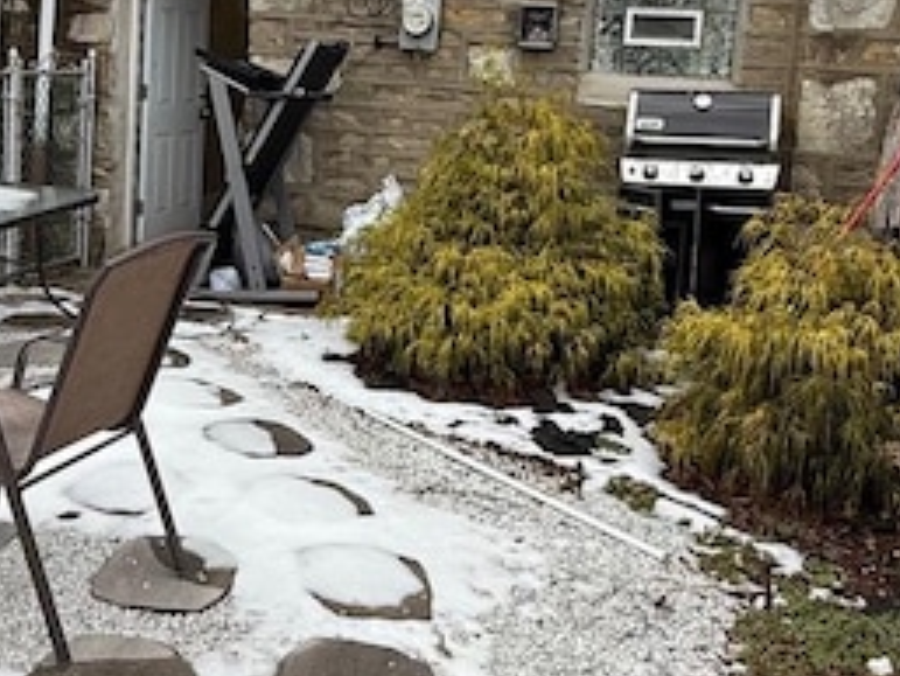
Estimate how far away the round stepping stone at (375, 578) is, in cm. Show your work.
Endpoints: (303, 576), (432, 588)
Physical size ≈ 36.8 cm
Size in the image = √((432 - 303)² + (588 - 576)²) = 130 px
Focal length ≈ 1300 px
Distance from the camera = focal length · physical size / size in the image = 1300 · 36.8 / 130 = 368.0 cm
